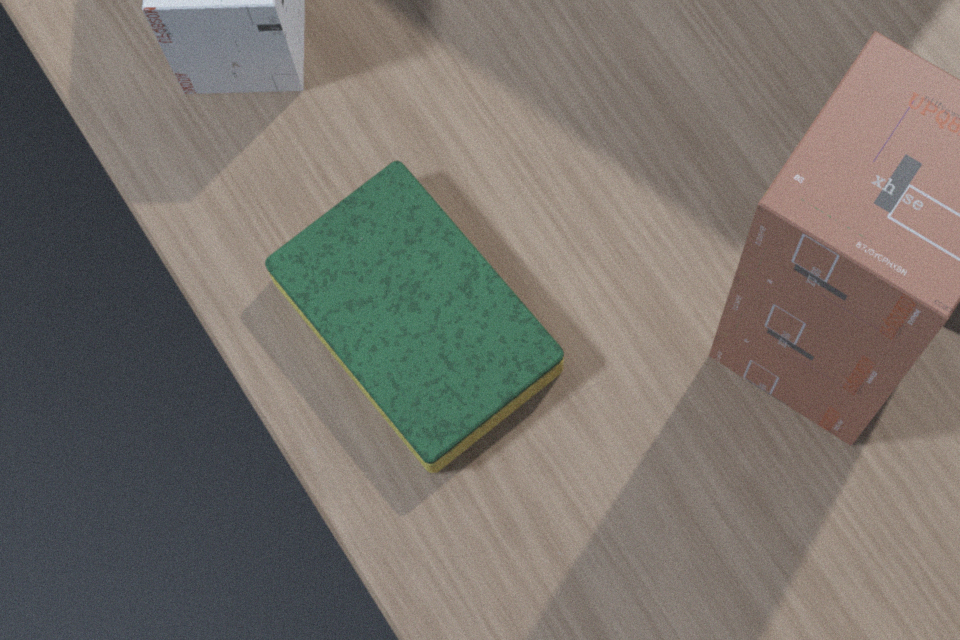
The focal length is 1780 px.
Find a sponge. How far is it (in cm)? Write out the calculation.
Location: (415, 315)
Endpoints: (330, 209), (502, 419)
Size in the image = sqrt((502 - 330)^2 + (419 - 209)^2) = 271 px
Real size ≈ 11.6 cm
Depth = focal length * real size / size in the image = 1780 * 11.6 / 271 = 76.2 cm
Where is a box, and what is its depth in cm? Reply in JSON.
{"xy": [853, 246], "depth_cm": 56.9}
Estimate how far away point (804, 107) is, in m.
0.788
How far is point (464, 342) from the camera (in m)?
0.736
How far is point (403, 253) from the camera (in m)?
0.748
